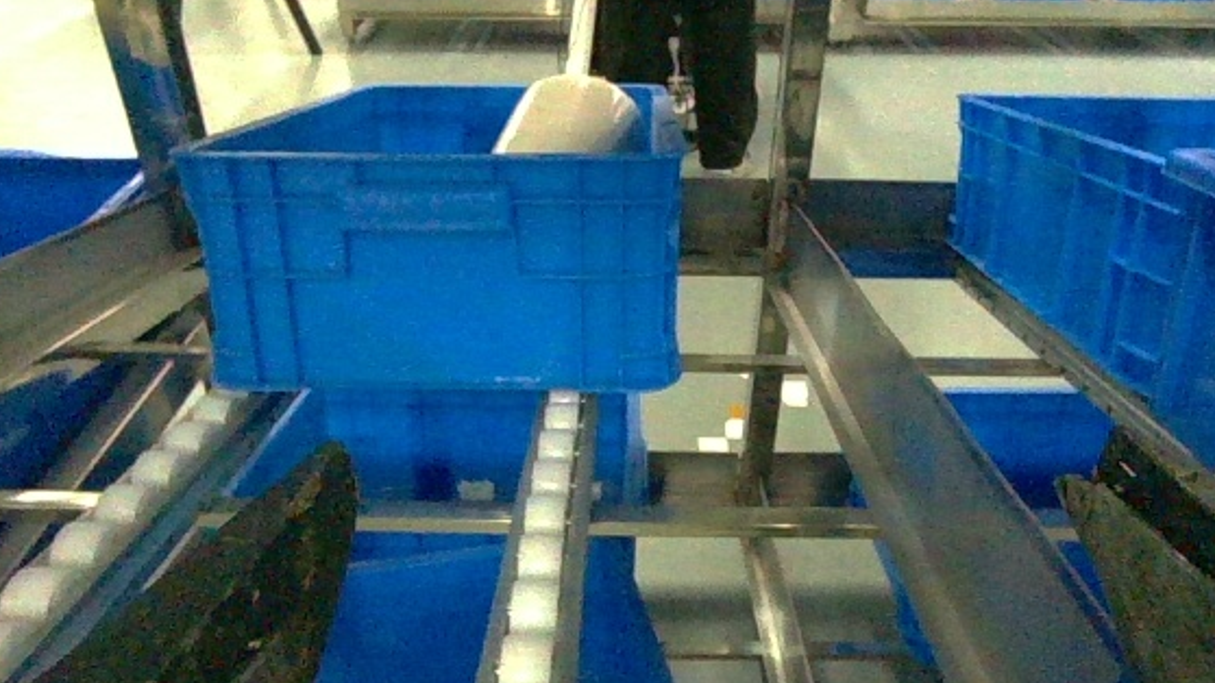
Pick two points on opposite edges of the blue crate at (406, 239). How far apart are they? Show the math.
Physical size ≈ 29.9 cm
Edges: (203, 239), (678, 239)
Apparent size = 678 − 203 = 475 px
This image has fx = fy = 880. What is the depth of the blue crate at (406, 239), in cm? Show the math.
Distance = focal length × physical size / apparent size = 880 × 29.9 / 475 = 55.4 cm
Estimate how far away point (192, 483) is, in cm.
52.7
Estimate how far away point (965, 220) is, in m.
0.915
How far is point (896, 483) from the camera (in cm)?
53.5
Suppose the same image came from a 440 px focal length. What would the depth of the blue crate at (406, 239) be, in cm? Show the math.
Distance = focal length × physical size / apparent size = 440 × 29.9 / 475 = 27.7 cm
